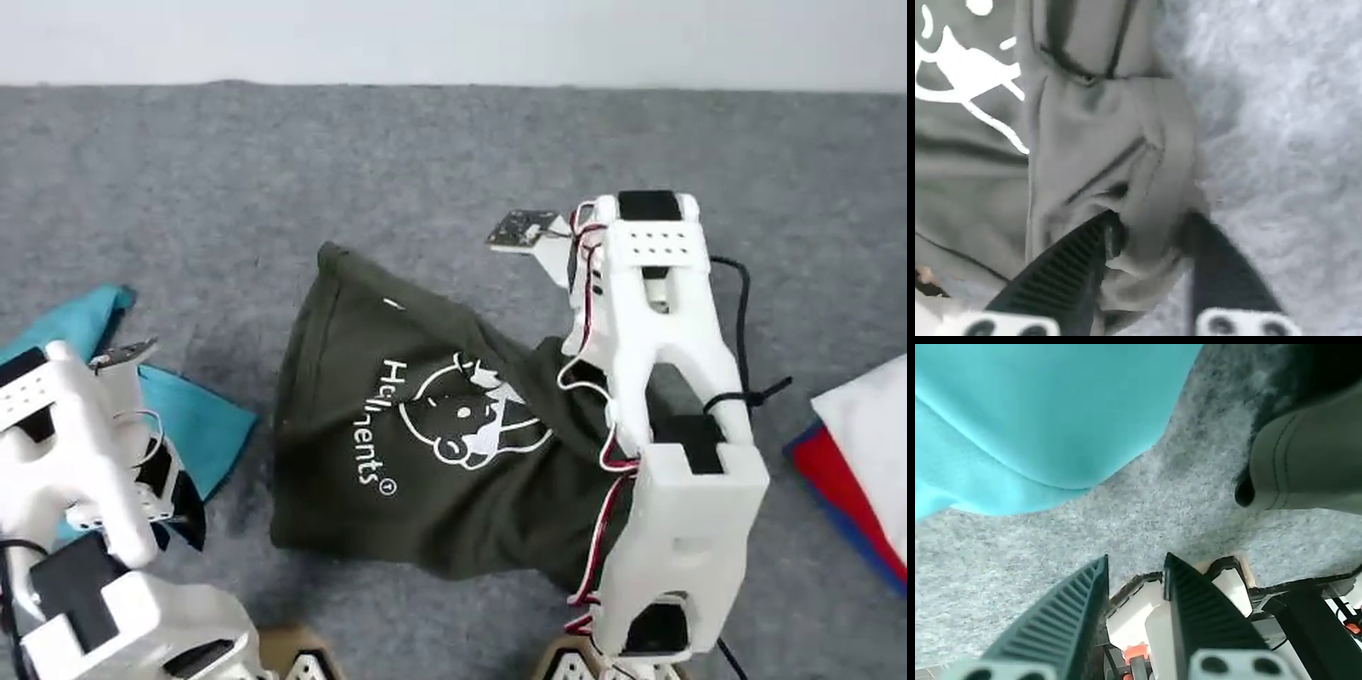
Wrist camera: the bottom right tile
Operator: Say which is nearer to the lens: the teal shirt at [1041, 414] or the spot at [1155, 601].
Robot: In the depth comparison of the teal shirt at [1041, 414] and the spot at [1155, 601], the closer one is the teal shirt at [1041, 414].
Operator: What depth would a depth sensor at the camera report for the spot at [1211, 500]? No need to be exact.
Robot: In this image, the depth of the spot at [1211, 500] is roughly 0.16 meters.
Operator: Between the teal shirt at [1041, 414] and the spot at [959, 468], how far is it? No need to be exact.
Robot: Between the spot at [959, 468] and the teal shirt at [1041, 414], the distance is 0.03 meters.
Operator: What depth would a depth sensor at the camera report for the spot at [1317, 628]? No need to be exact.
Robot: From where the picture was taken, the spot at [1317, 628] is about 0.25 meters away.
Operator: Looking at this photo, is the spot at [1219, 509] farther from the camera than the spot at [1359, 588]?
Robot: no
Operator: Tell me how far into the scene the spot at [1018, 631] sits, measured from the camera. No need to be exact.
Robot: The spot at [1018, 631] has a depth from the camera of 0.09 meters.
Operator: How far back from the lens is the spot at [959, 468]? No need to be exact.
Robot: The depth of the spot at [959, 468] is 0.09 meters.
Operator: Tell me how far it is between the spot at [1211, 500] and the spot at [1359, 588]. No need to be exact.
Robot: The Euclidean distance from the spot at [1211, 500] to the spot at [1359, 588] measures 0.23 meters.
